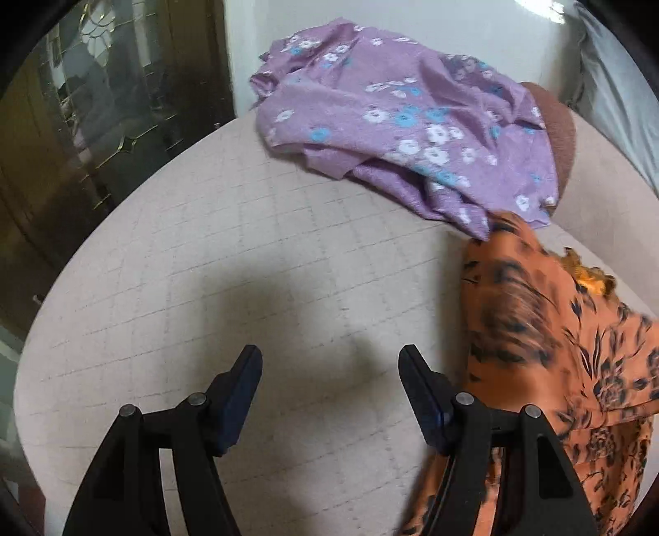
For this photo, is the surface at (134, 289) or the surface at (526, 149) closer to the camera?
The surface at (134, 289).
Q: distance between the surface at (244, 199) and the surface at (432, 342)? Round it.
23cm.
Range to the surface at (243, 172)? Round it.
29cm.
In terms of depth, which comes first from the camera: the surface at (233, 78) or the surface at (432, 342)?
The surface at (432, 342).
